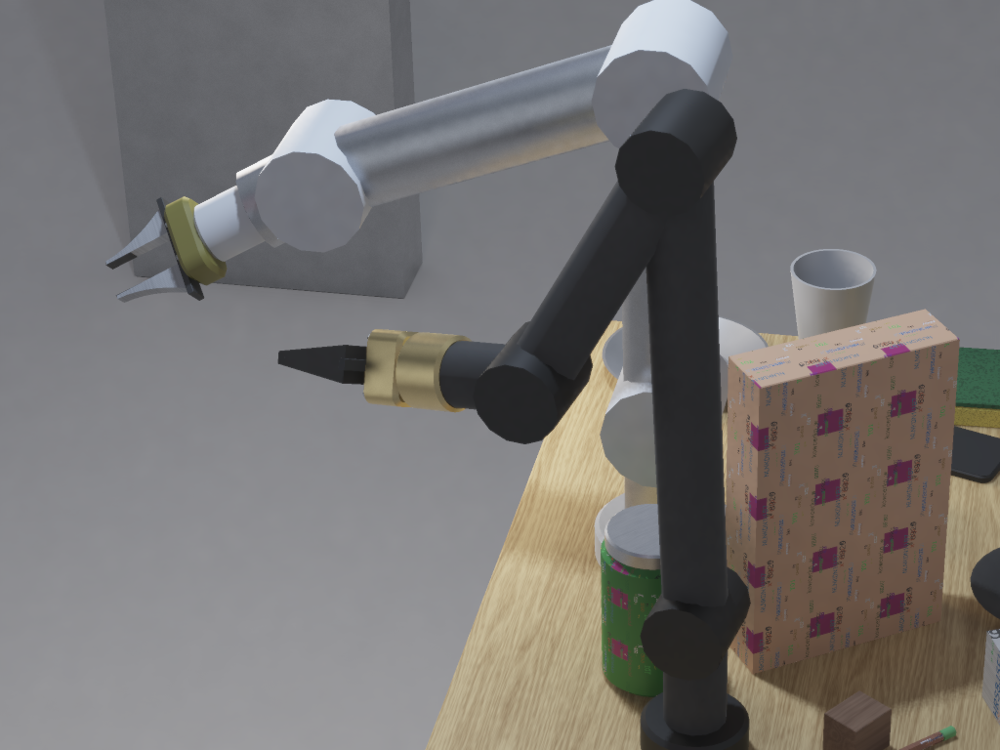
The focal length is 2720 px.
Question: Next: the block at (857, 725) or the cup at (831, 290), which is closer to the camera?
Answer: The block

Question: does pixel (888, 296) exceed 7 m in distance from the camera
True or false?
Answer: False

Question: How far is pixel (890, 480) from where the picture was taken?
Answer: 2.28 m

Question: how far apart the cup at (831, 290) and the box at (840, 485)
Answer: 0.47 m

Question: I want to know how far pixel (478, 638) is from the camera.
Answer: 2.38 m

